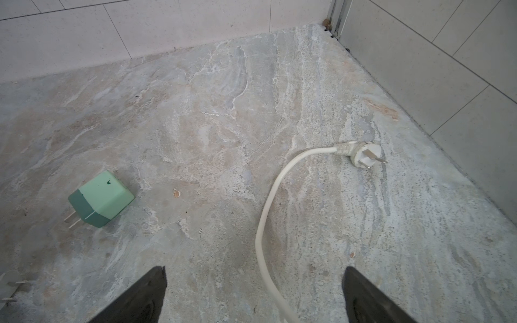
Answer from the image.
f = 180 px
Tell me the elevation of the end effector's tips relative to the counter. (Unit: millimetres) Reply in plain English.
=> I'd estimate 92 mm.
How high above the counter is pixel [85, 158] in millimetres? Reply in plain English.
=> It's 0 mm up.
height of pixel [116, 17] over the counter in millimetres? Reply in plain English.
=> Its height is 50 mm.
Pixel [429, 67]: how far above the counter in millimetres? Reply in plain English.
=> It's 20 mm up.
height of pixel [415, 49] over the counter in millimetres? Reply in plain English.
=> Its height is 26 mm.
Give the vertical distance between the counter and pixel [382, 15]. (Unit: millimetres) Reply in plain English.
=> Its height is 37 mm.
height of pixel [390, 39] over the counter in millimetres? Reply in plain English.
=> Its height is 18 mm.
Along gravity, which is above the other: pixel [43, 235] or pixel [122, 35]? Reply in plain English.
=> Pixel [122, 35] is higher.
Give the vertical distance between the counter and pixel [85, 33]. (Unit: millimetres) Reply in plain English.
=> Its height is 36 mm.
